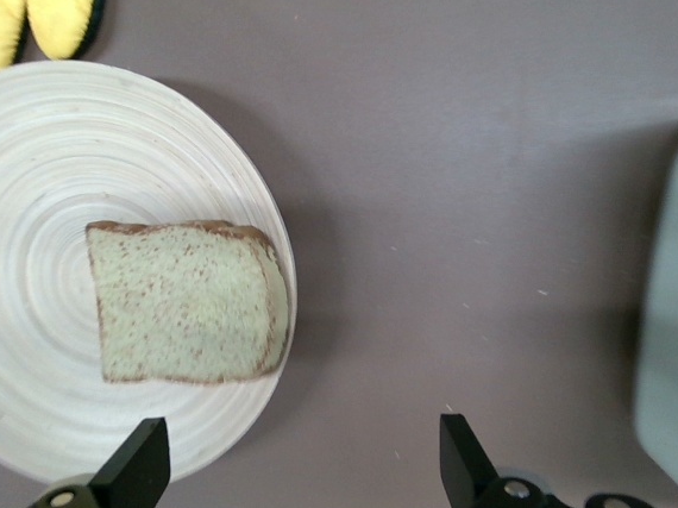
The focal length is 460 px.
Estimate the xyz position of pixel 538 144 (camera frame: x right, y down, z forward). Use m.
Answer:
(0.135, -0.074, 0.312)

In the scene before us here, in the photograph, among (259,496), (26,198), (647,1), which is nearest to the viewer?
(647,1)

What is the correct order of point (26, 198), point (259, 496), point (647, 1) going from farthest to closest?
point (259, 496)
point (26, 198)
point (647, 1)

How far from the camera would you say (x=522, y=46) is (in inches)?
12.00

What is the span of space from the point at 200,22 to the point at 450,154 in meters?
0.197

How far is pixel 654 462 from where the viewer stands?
0.335m

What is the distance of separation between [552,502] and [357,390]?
0.251m

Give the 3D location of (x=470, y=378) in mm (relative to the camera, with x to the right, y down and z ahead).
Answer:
(97, 92, 339)

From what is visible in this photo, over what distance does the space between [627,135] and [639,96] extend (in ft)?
0.082

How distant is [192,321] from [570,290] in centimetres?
26.5

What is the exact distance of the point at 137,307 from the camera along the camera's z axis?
1.059 feet

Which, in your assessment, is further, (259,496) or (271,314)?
(259,496)

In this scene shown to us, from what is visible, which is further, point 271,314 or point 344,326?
point 344,326

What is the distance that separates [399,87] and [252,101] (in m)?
0.103

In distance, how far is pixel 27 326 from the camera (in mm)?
354

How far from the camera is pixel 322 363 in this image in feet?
1.140

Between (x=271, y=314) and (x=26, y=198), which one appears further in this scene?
(x=26, y=198)

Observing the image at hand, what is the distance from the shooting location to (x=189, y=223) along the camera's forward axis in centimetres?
30.5

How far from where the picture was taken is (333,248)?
1.098 ft

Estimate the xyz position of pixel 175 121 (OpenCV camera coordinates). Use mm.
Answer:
(-107, -86, 299)

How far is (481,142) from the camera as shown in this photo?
315mm

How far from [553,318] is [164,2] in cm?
35.4

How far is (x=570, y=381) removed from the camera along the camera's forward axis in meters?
0.333
